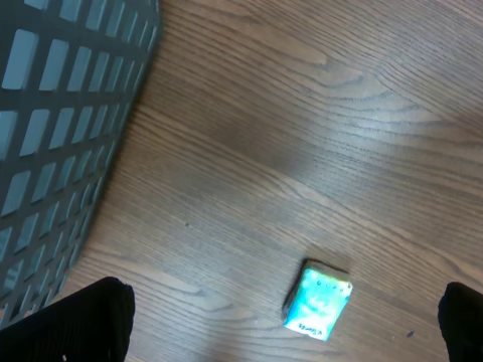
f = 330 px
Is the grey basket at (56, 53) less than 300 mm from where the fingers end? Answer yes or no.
Yes.

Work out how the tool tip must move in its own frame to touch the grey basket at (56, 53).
Left by 111 mm, up by 59 mm and forward by 99 mm.

